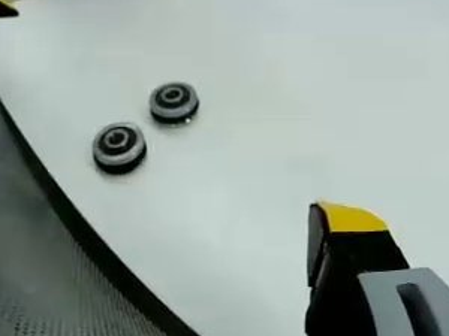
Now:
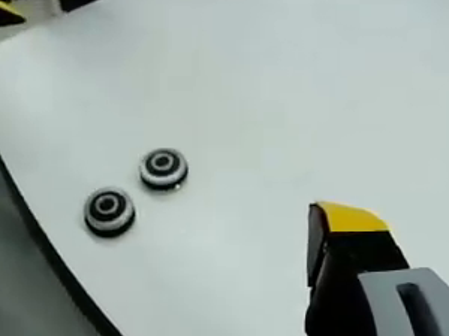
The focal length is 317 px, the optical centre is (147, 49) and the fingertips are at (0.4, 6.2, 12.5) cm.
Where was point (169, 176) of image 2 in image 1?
[180, 109]
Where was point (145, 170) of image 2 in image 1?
[155, 104]
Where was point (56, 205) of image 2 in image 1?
[63, 147]
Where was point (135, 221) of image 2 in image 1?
[146, 155]
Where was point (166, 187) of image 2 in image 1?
[177, 120]
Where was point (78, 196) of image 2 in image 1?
[86, 135]
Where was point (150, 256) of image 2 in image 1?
[161, 197]
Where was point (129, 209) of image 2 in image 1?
[140, 143]
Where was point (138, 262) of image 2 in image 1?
[150, 205]
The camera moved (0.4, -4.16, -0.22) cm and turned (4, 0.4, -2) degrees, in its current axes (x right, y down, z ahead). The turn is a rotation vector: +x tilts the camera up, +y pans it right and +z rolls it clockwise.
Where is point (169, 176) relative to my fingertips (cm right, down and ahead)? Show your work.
Same point in image 1: (180, 109)
Lens distortion: too large to triangulate
Estimated depth ≈ 25.6 cm
Right of the camera ≈ 1.9 cm
Down from the camera ≈ 10.9 cm
From the fingertips = (right, down, depth) − fingertips = (1.9, 10.9, 25.6) − (0.4, 6.2, 12.5) = (1.5, 4.7, 13.1) cm
If I closed now, would that point be between the fingertips? no
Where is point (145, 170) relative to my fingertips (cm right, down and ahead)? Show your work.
Same point in image 1: (155, 104)
Lens distortion: too large to triangulate
Estimated depth ≈ 26.6 cm
Right of the camera ≈ -0.2 cm
Down from the camera ≈ 10.8 cm
From the fingertips = (right, down, depth) − fingertips = (-0.2, 10.8, 26.6) − (0.4, 6.2, 12.5) = (-0.6, 4.6, 14.1) cm
If I closed now, would that point be between the fingertips? no
